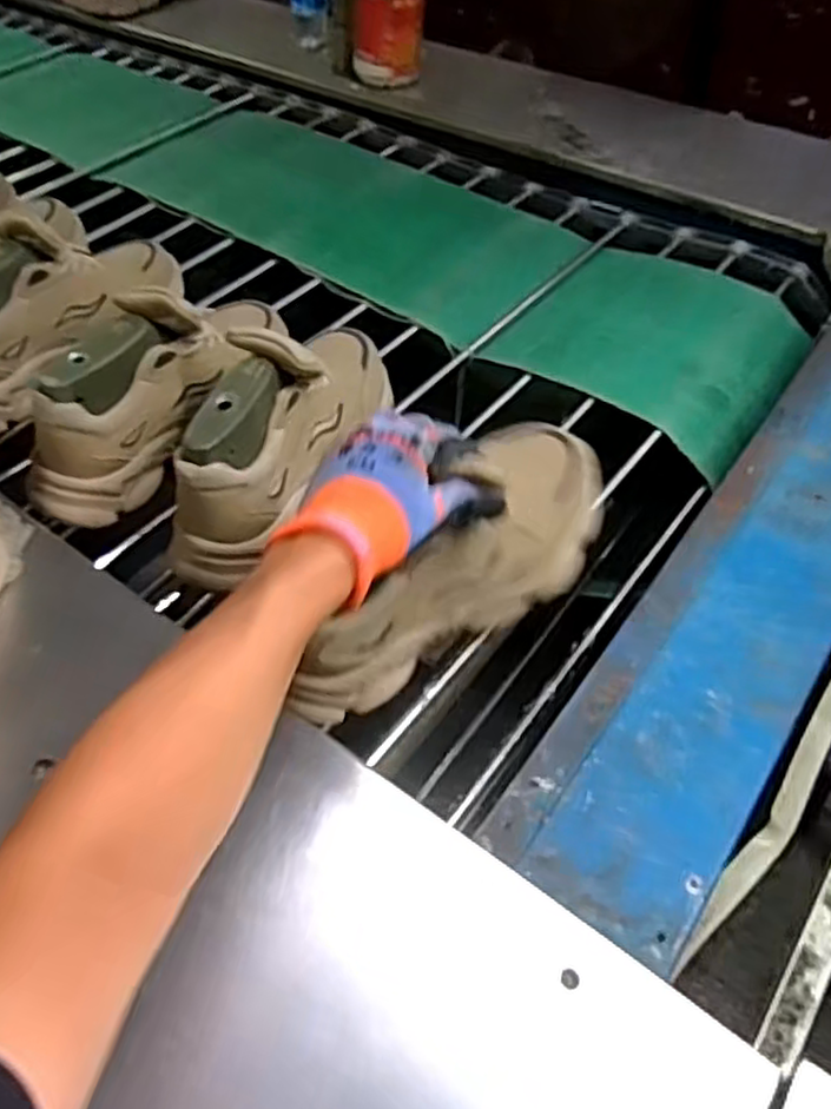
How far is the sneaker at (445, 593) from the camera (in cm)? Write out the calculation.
Opposite edges: (568, 432), (327, 728)
True size across the view ≈ 27.2 cm
Size in the image = √((568 − 327)² + (728 − 432)²) = 382 px
Focal length ≈ 830 px
Depth = focal length × true size ÷ size in the image = 830 × 27.2 ÷ 382 = 59.1 cm
